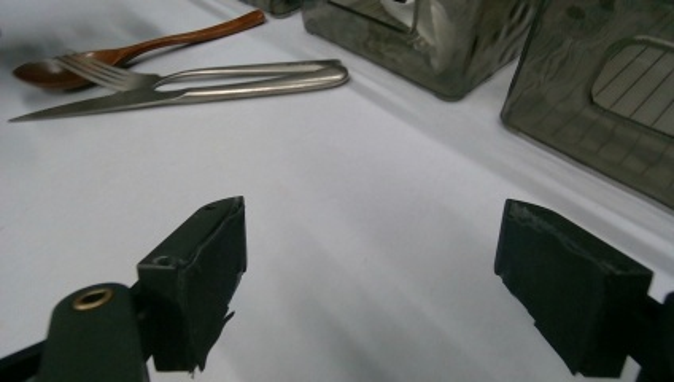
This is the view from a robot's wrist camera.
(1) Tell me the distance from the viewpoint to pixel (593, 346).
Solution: I'd say 6.7 centimeters.
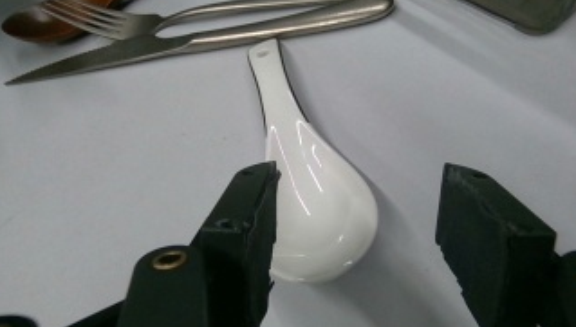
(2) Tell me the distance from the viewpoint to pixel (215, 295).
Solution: I'd say 6.9 centimeters.
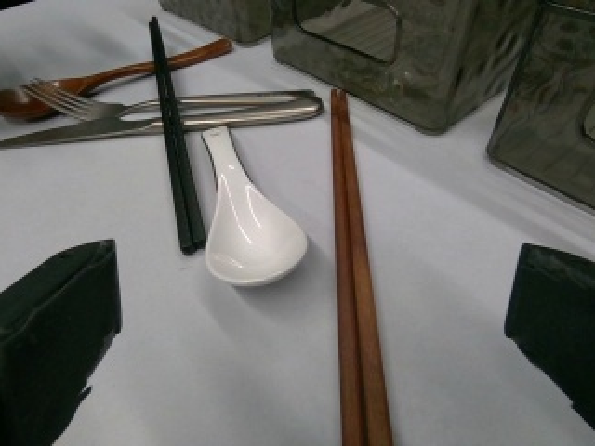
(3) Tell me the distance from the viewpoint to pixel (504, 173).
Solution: I'd say 20.8 centimeters.
